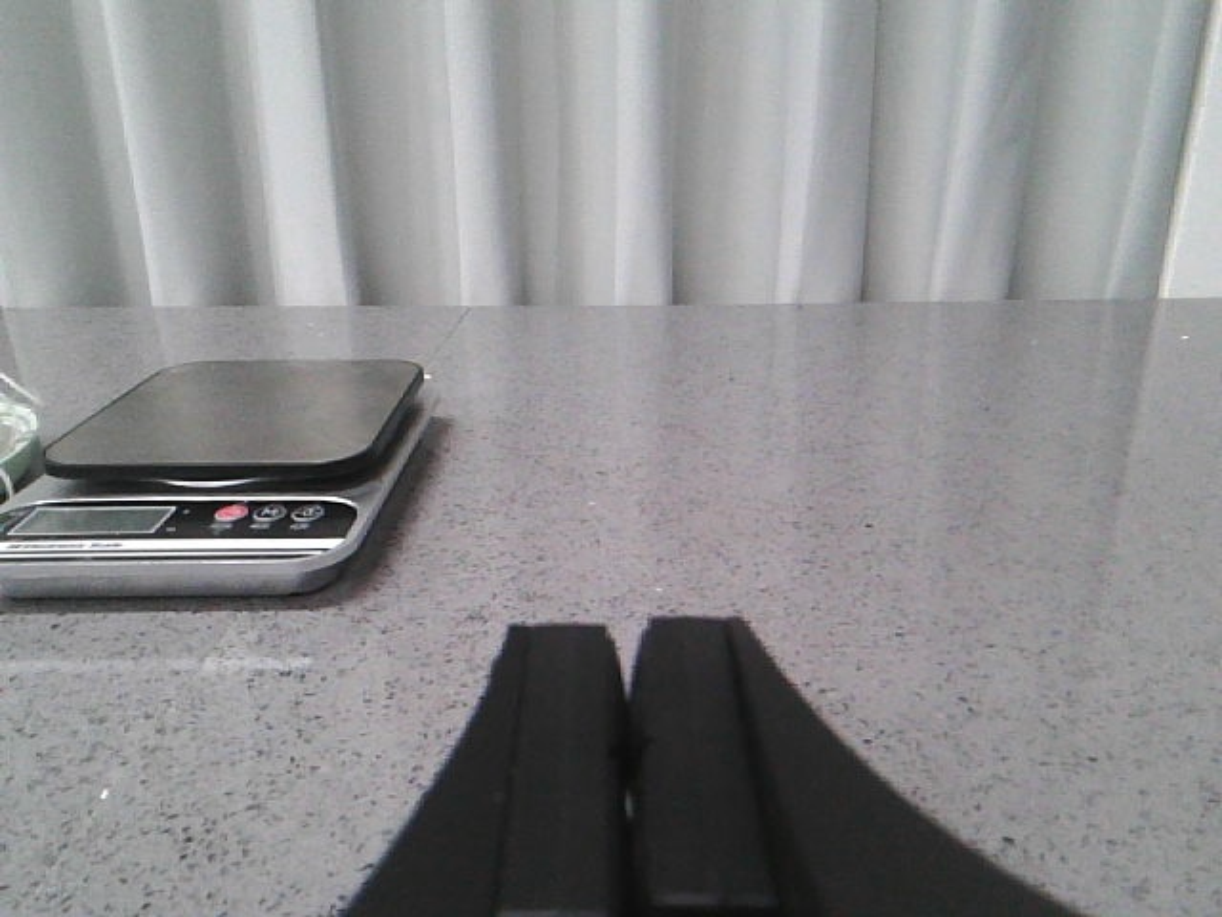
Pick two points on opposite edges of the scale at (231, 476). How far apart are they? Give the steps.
Real size ≈ 14.8 cm
Edges: (37, 480), (398, 476)
Size in the image = sqrt((398 - 37)^2 + (480 - 476)^2) = 361 px
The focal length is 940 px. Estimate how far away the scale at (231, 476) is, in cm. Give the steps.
Distance from the camera = focal length * real size / size in the image = 940 * 14.8 / 361 = 38.5 cm
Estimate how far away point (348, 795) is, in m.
0.25
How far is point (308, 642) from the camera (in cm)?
31.9
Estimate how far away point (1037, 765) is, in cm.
26.0
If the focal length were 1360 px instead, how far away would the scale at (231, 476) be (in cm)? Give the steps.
Distance from the camera = focal length * real size / size in the image = 1360 * 14.8 / 361 = 55.8 cm
